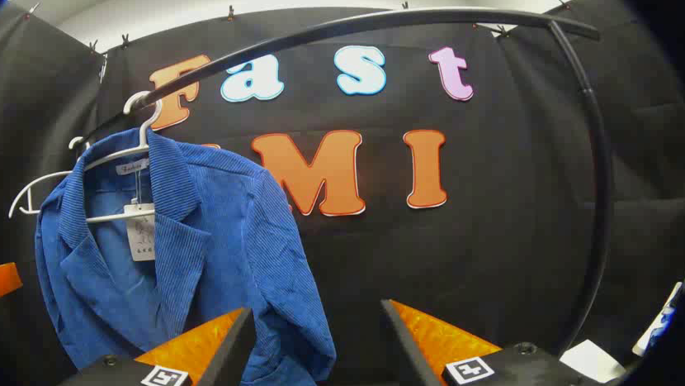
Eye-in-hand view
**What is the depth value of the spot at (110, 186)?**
290 millimeters

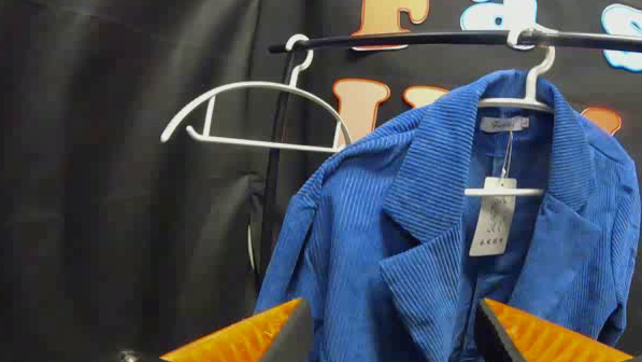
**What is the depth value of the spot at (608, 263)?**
265 millimeters

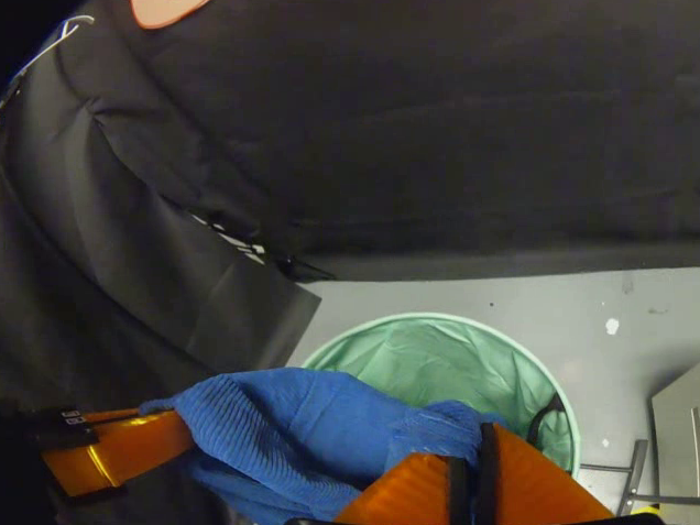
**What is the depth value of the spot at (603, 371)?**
777 millimeters

